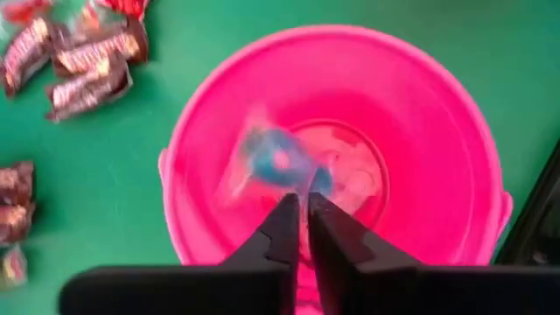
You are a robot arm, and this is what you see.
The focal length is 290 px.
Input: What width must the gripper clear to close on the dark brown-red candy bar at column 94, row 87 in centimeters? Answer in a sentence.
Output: It measures about 3.3 cm.
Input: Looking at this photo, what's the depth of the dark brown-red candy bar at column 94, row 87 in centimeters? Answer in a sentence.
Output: It's roughly 25.2 cm from the lens.
